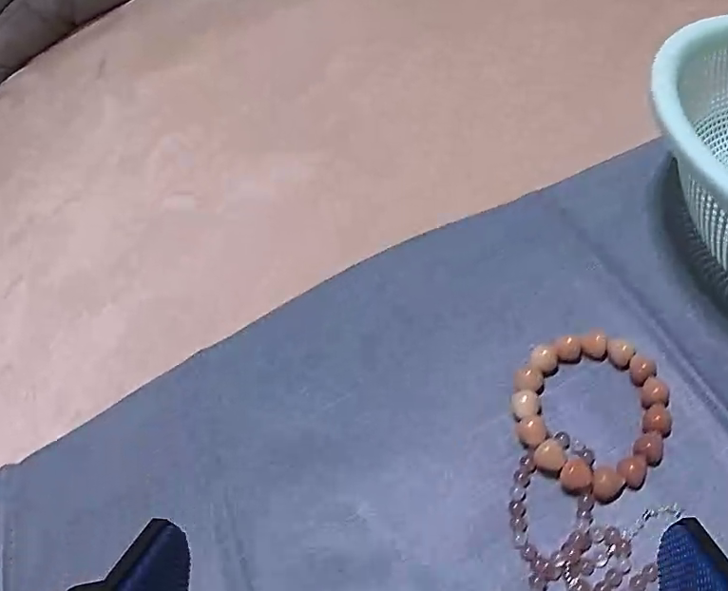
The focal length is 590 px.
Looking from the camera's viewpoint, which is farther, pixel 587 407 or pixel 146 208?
pixel 146 208

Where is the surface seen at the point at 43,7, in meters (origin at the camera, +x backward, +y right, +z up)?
(-0.939, -0.645, 0.588)

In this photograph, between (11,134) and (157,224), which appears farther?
(11,134)

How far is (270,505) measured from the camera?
0.794 feet

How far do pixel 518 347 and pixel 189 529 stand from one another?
0.172 m

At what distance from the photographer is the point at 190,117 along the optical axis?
1.651 ft

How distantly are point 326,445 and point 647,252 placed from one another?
0.183 metres

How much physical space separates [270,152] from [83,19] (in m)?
0.901

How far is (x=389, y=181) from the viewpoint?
0.356 metres

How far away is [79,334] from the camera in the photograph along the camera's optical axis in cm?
35.7

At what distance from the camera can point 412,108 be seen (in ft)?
1.326

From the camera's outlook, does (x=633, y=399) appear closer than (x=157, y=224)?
Yes

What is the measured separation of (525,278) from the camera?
279mm

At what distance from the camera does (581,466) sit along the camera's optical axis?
208mm

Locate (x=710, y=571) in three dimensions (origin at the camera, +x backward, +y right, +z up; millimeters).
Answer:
(-77, 58, -45)

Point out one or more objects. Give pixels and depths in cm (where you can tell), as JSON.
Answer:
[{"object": "blue cloth", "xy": [280, 465], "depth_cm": 25.3}, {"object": "orange bracelet", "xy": [589, 414]}]

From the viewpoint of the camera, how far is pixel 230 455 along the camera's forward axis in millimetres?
264

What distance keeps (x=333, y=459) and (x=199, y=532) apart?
7.2cm
